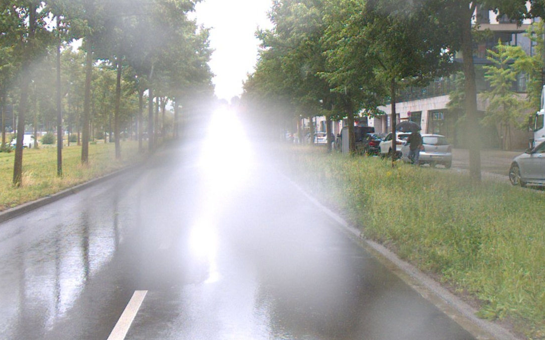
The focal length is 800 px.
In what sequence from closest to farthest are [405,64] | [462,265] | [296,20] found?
1. [462,265]
2. [405,64]
3. [296,20]

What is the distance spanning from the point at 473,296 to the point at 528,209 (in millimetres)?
8006

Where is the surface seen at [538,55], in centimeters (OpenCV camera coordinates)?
(1755, -721, 5267)

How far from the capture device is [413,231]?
11.5 m

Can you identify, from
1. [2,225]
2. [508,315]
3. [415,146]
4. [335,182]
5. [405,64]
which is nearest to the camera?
[508,315]

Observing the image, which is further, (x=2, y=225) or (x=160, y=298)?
(x=2, y=225)

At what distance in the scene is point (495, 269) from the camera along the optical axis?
8.14m

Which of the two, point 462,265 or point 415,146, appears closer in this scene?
point 462,265

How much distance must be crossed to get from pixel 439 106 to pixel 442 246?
216ft

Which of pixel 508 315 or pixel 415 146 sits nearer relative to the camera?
pixel 508 315

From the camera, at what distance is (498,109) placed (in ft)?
229

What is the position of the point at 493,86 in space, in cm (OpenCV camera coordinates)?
(1664, -596, 6013)

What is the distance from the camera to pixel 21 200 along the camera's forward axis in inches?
649

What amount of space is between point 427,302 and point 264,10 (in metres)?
32.6

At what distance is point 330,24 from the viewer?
31.3m

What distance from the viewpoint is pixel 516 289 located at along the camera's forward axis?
7.04 metres

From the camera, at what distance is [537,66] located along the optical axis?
52.6 metres

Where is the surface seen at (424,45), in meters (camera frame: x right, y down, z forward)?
(4.77, -3.71, 25.02)

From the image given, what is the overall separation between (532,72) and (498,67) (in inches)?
326

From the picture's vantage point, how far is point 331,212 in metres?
16.7

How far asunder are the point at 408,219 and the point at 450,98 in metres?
58.1

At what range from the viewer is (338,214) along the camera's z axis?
15.9m

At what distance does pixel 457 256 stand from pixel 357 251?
4992mm
